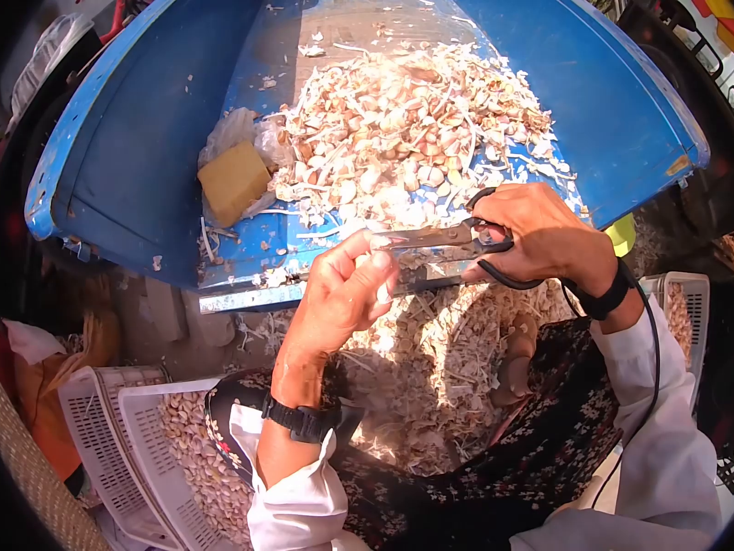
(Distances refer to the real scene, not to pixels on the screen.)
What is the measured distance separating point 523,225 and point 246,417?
1.064ft

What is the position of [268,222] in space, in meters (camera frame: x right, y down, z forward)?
(-0.130, -0.067, 0.348)

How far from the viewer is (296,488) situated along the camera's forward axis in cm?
20.0

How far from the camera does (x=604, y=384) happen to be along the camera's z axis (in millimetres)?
230

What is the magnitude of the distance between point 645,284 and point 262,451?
0.840 meters

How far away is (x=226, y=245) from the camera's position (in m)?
0.340

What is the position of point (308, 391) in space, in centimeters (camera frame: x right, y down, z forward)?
(-5.5, 10.6, 24.0)

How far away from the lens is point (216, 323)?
2.095ft

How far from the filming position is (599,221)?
0.316 metres

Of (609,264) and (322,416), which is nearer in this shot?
(609,264)

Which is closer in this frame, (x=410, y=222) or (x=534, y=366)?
(x=410, y=222)

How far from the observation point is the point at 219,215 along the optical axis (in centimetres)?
31.9

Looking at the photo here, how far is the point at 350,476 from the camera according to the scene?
0.286 meters

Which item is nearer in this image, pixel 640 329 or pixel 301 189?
pixel 640 329

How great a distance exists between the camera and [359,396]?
2.016ft

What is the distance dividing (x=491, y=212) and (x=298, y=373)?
0.220 m

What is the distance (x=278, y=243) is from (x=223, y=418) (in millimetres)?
220

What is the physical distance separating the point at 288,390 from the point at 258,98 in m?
0.467

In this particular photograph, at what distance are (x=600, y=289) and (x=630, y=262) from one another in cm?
91.5

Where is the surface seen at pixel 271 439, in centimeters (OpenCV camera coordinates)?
(-9.3, 15.5, 22.4)

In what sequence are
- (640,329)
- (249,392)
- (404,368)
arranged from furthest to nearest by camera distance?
(404,368) → (249,392) → (640,329)

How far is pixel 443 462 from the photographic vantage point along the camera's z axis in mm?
630

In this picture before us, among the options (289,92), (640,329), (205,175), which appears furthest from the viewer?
(289,92)
